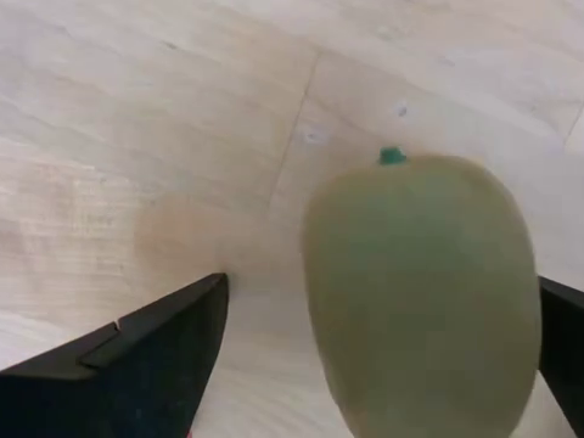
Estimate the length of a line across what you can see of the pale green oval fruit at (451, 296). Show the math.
Real span ≈ 4.9 cm
Edges: (308, 296), (539, 296)
Span in pixels = 539 − 308 = 231 px
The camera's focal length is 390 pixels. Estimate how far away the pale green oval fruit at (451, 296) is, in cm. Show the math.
Depth = focal length × real span / span in pixels = 390 × 4.9 / 231 = 8.3 cm
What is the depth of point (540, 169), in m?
0.112
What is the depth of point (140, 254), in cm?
10.8
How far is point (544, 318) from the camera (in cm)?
9.1
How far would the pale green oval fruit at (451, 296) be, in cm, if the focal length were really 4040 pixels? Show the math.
Depth = focal length × real span / span in pixels = 4040 × 4.9 / 231 = 85.7 cm
